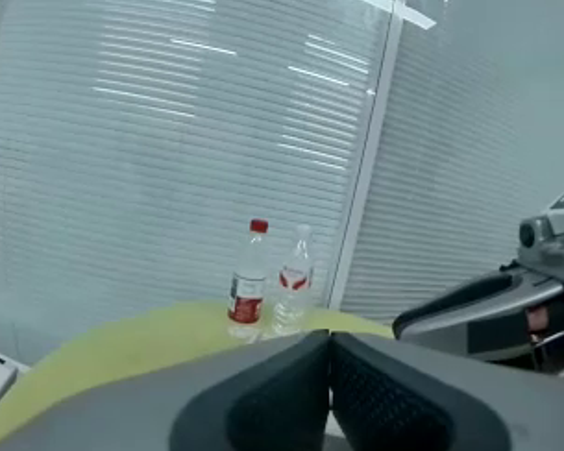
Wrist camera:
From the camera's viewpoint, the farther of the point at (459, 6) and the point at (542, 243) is the point at (459, 6).
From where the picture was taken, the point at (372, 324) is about 26.5 inches away.
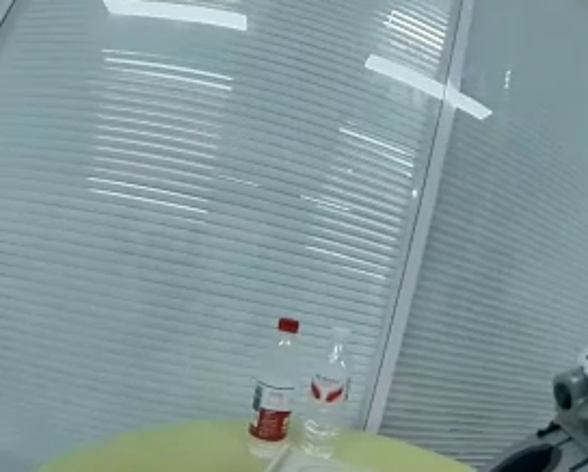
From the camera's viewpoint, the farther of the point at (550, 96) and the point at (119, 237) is the point at (550, 96).
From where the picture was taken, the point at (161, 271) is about 26.5 inches away.
